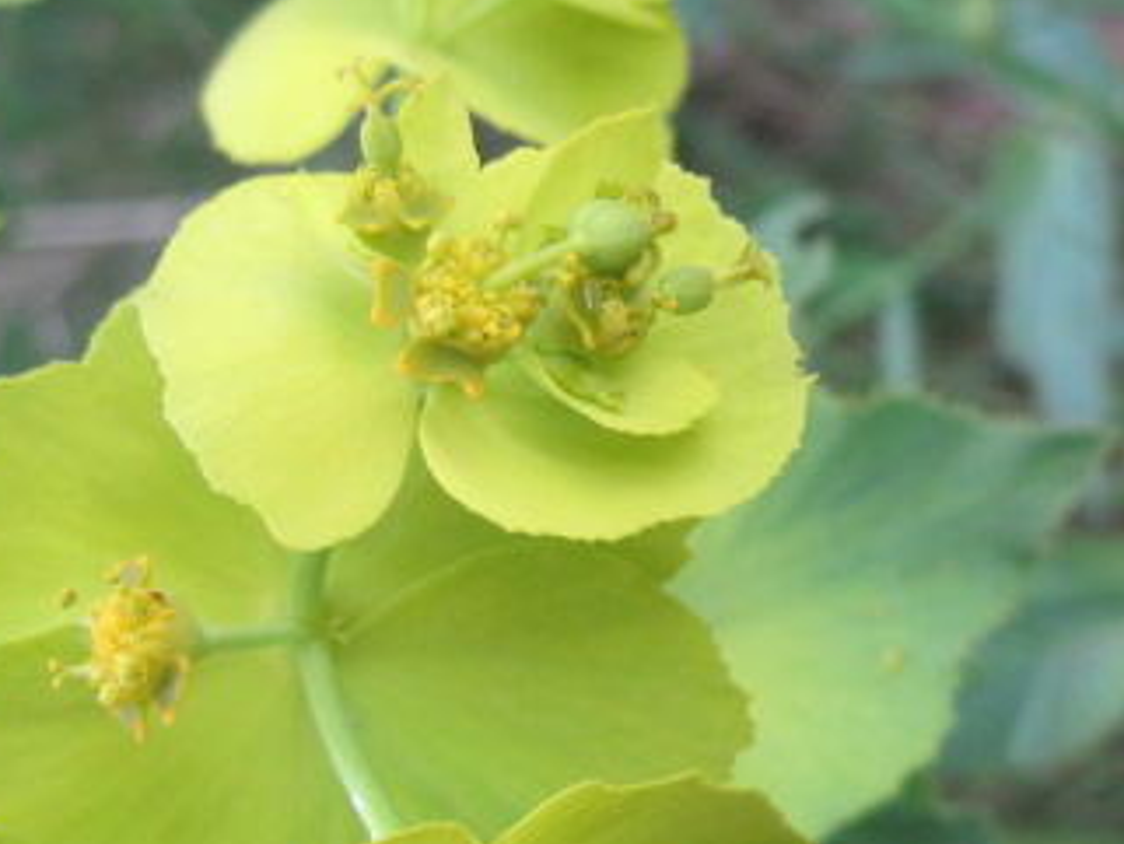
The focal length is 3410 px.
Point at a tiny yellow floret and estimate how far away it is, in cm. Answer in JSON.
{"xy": [134, 649], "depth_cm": 10.4}
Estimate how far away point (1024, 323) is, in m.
0.187
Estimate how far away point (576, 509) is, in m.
0.102
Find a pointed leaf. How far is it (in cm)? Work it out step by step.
Position in the image: (873, 590)
Edge pixels: (754, 786), (978, 418)
Span in the image = √((978 − 754)² + (786 − 418)²) = 431 px
True span ≈ 1.6 cm
Depth = focal length × true span / span in the image = 3410 × 1.6 / 431 = 12.7 cm
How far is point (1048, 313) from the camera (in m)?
0.187
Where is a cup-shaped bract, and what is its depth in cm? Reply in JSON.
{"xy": [229, 667], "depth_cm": 11.0}
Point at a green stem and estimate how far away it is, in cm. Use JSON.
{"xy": [334, 702], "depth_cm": 10.8}
